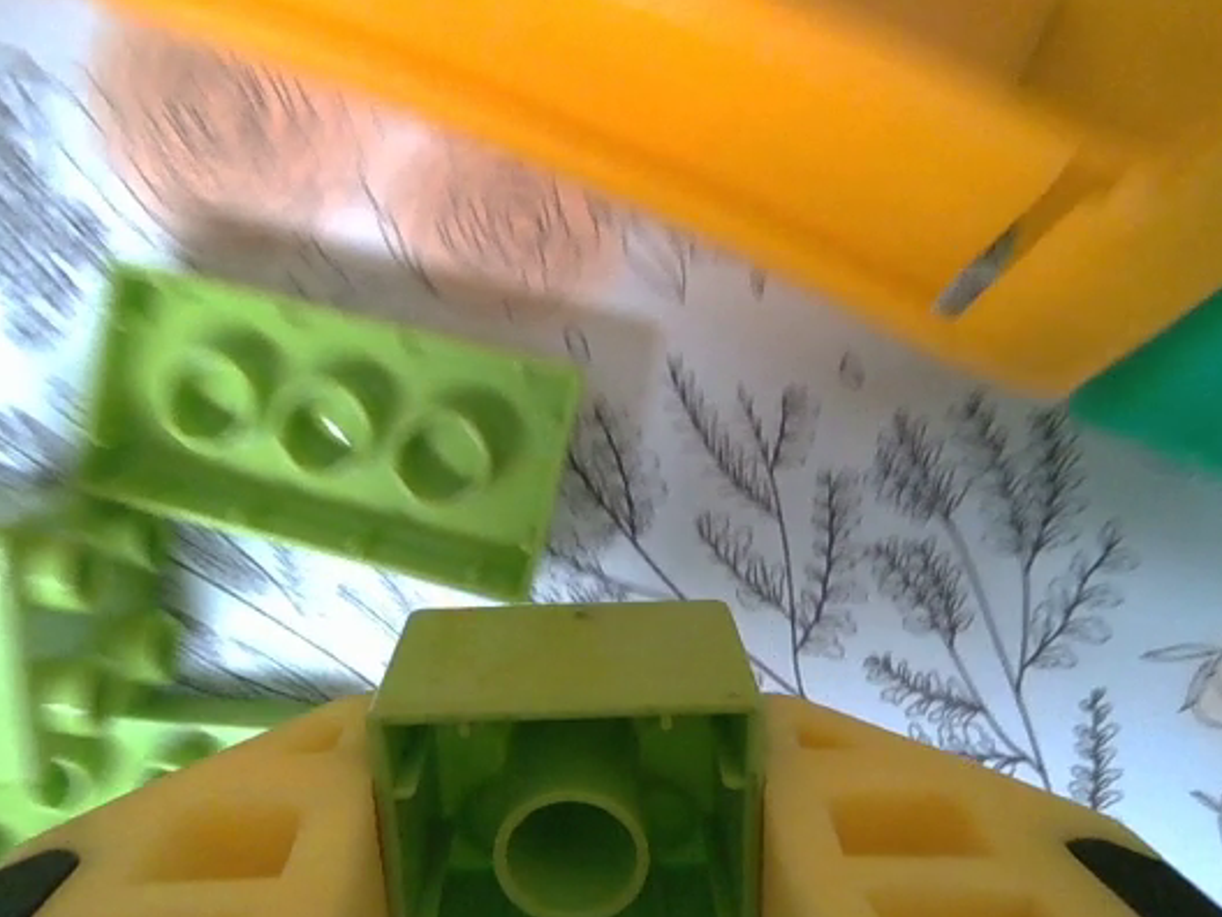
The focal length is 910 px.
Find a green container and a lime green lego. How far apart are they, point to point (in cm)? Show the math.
Green container: pixel (1202, 392), depth ≈ 8.7 cm
Lime green lego: pixel (568, 751), depth ≈ 7.8 cm
Offset in the image plane ≈ 6.9 cm
Depth offset = 8.7 - 7.8 = 0.9 cm
Straight-line distance = √(offset in the image plane² + depth offset²) = √(6.9² + 0.9²) = 7.0 cm
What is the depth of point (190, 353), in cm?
12.0
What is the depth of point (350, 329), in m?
0.119
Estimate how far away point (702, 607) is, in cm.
8.8
